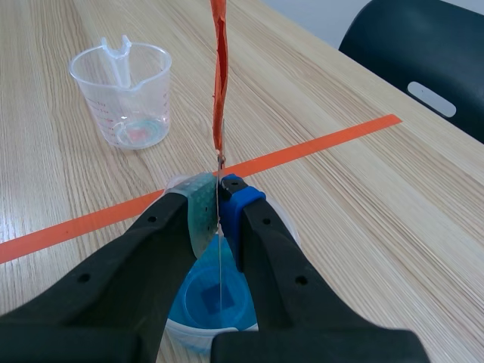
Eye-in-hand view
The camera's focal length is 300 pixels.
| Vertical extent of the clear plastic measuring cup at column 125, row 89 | 8.8 cm |
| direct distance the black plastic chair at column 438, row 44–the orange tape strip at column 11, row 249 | 69.6 cm |
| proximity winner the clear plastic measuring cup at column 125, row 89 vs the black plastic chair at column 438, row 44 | The clear plastic measuring cup |
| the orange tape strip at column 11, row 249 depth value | 23.9 cm |
